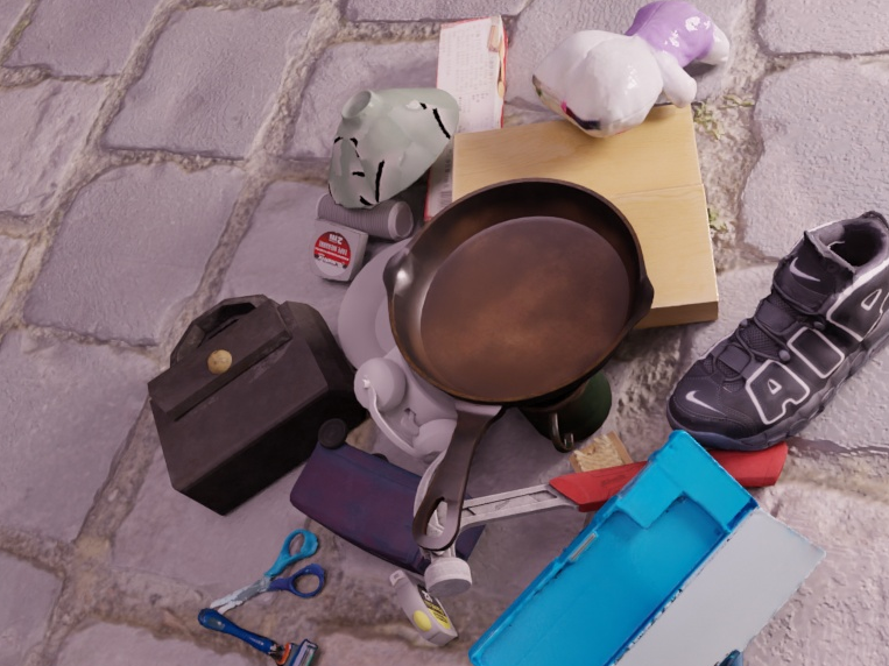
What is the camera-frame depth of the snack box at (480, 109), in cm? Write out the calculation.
Edge pixels: (462, 20), (446, 206)
Physical size across the view ~ 20.6 cm
Size in the image = sqrt((462 - 446)**2 + (206 - 20)**2) = 187 px
Focal length ~ 1070 px
Distance from the camera = focal length * physical size / size in the image = 1070 * 20.6 / 187 = 117.9 cm
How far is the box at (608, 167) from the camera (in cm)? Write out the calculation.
Edge pixels: (452, 195), (705, 195)
Physical size across the view ~ 24.7 cm
Size in the image = 705 - 452 = 253 px
Distance from the camera = focal length * physical size / size in the image = 1070 * 24.7 / 253 = 104.5 cm
